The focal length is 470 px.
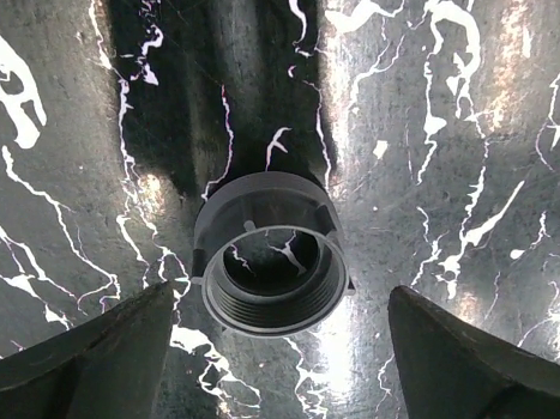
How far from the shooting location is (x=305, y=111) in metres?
0.163

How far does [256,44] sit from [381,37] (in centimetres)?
4.1

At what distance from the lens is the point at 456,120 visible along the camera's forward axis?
0.562 ft

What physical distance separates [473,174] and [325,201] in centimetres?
6.2

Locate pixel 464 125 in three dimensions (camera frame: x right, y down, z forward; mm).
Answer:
(68, -31, 173)

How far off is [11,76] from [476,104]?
155 mm

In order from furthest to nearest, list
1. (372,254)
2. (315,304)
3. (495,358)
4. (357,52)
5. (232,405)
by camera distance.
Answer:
(232,405), (372,254), (315,304), (357,52), (495,358)

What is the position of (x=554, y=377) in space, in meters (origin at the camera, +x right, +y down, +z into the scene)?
(0.044, 0.027, 0.073)

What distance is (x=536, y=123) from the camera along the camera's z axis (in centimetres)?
17.6

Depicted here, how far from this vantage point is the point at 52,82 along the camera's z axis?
148 millimetres

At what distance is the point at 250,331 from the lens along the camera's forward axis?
17.3 cm

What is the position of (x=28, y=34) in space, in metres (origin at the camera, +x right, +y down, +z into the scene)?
(-0.074, -0.052, 0.140)

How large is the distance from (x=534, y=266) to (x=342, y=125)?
123mm

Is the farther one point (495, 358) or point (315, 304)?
point (315, 304)

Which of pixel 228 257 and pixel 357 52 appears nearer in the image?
pixel 357 52

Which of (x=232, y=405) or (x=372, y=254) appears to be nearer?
(x=372, y=254)

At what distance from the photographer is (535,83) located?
0.548 ft

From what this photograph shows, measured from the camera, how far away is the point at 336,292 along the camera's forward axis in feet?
0.552

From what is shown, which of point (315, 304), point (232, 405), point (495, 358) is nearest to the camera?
point (495, 358)

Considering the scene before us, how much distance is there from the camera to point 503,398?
6.9 centimetres

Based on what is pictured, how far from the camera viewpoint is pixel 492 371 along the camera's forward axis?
0.077 m
